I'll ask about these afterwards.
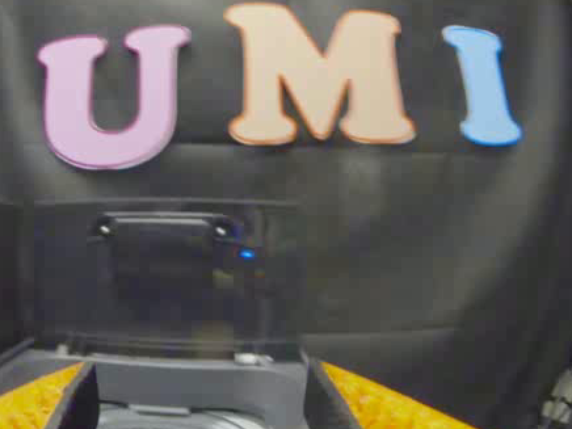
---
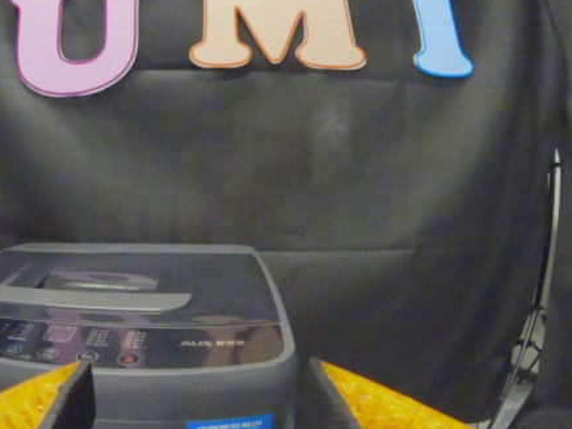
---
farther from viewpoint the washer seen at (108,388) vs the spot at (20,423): the washer seen at (108,388)
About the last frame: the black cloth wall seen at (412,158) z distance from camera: 809 millimeters
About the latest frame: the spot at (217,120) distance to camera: 732 millimeters
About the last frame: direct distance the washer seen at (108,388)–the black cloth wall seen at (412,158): 718 millimeters
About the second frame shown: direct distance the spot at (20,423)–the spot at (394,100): 823 millimeters
